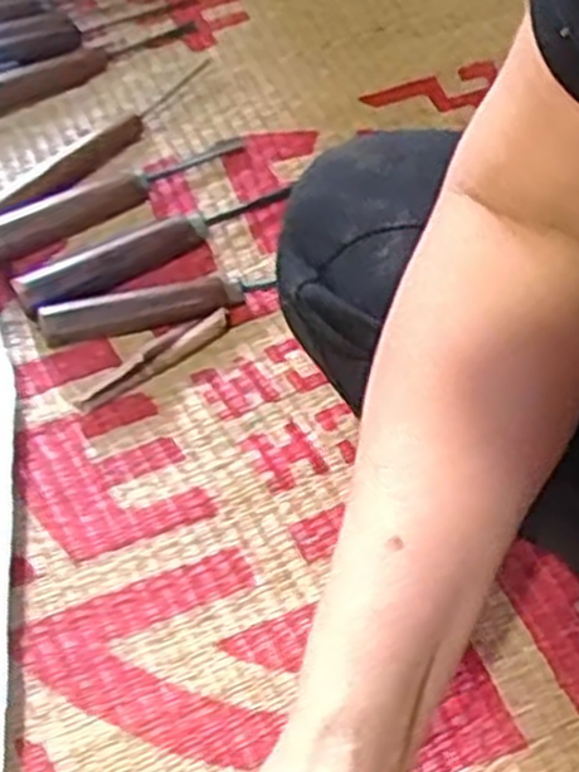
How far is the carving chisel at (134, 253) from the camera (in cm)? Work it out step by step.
Edge pixels: (17, 299), (291, 191)
True size: about 16.2 cm
Size in pixels = sqrt((291 - 17)^2 + (299 - 191)^2) = 295 px
Focal length: about 990 px
Depth = focal length * true size / size in pixels = 990 * 16.2 / 295 = 54.4 cm
